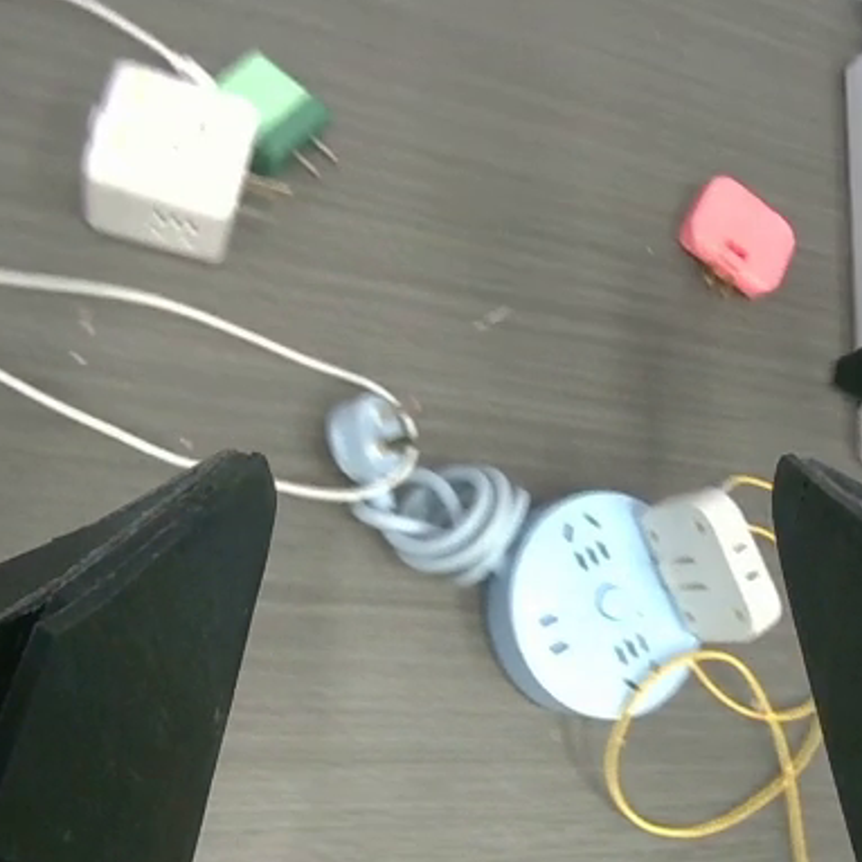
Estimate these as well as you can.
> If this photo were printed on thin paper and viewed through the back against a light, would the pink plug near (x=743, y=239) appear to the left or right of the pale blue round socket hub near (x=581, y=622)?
left
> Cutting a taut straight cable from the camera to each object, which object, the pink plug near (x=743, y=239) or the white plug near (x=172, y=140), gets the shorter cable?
the white plug
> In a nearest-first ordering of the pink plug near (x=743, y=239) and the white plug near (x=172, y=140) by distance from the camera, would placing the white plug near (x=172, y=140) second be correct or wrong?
wrong
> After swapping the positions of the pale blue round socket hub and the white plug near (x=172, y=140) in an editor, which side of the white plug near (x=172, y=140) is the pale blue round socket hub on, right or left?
left
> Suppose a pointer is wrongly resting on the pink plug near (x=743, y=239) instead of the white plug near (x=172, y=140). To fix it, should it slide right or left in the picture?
left
